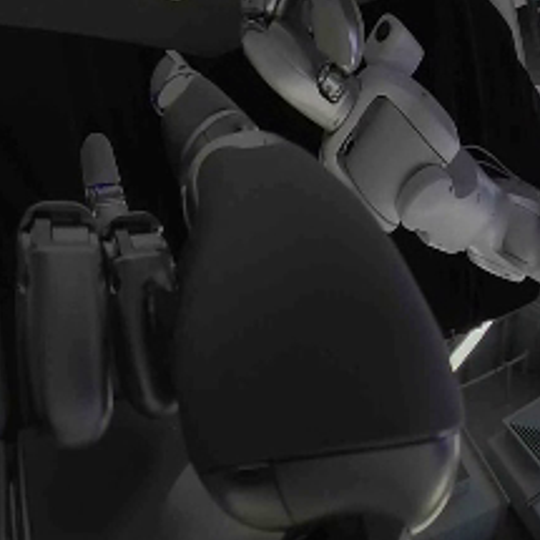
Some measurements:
How far away from the viewer does the point at (214, 18) sit? [centimeters] Roughly is fine.
51 centimetres

Check whether the distance from the camera to the point at (89, 8) exceeds 60 centimetres. Yes or no?
No

which is deeper the point at (475, 11) or the point at (483, 302)
The point at (483, 302)

